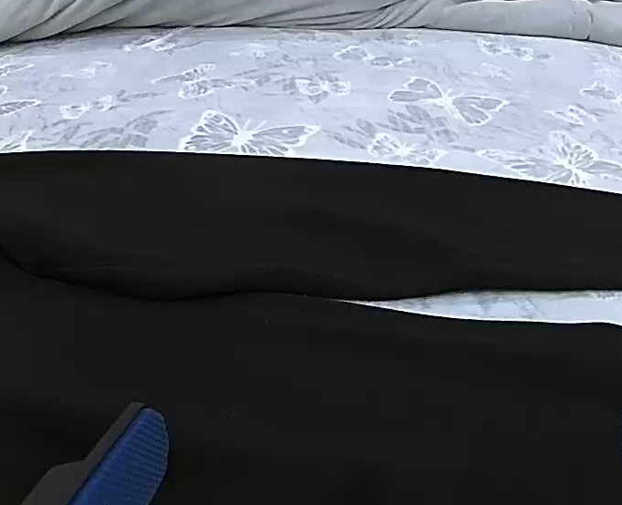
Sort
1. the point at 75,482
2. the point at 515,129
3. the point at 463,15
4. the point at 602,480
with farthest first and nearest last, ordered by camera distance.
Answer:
the point at 463,15 → the point at 515,129 → the point at 602,480 → the point at 75,482

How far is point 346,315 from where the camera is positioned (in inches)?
12.48

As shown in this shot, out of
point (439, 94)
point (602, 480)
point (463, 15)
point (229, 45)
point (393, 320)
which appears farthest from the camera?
point (463, 15)

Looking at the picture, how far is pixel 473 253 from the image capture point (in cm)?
36.5

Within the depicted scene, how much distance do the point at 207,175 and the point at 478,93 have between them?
0.42m

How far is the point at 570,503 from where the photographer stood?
8.58 inches

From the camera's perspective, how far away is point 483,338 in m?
0.30

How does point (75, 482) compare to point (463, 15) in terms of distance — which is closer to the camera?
point (75, 482)

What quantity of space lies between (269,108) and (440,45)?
1.420ft

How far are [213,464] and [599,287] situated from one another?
0.904 feet

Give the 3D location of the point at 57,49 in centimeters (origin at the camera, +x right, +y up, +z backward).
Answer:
(-44.5, 33.9, -85.3)

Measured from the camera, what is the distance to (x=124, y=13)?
2.901ft

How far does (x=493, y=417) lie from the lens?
0.26 m

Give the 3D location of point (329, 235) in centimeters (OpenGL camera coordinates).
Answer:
(1.2, 1.1, -37.2)

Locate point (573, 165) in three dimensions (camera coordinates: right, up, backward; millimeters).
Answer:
(261, 87, -514)

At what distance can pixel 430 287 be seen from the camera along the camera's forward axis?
0.35 metres

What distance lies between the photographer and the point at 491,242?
37.7 cm

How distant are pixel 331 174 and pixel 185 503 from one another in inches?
11.32

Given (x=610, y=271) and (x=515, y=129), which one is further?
(x=515, y=129)

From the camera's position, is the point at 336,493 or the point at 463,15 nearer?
the point at 336,493

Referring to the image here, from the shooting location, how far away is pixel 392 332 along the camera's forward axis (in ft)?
1.01

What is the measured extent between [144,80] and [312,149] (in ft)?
1.02

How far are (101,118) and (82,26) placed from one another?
441 millimetres
